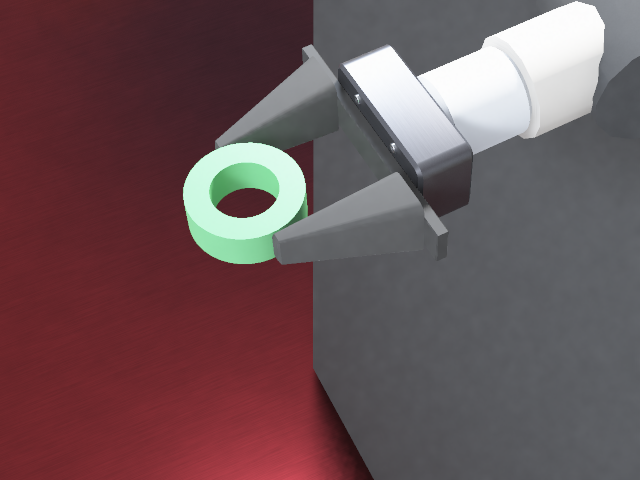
**Which one's further back, the spot at pixel x=80, y=43 or the spot at pixel x=318, y=42?**
spot at pixel x=80, y=43

**Camera-to-spot at pixel x=451, y=392 range? In m, please.**
1.31

**camera to the spot at pixel x=394, y=232 distance pls
In m, please.**
0.59

**I'm checking: the spot at pixel x=56, y=71 further than 4 metres from the camera? Write 1 for yes and 0 for no.**
0

**Give me the range from the camera to the spot at pixel x=128, y=111. In m, please.**
2.11

**Depth to the spot at pixel x=453, y=178, please. In m, please.**
0.60

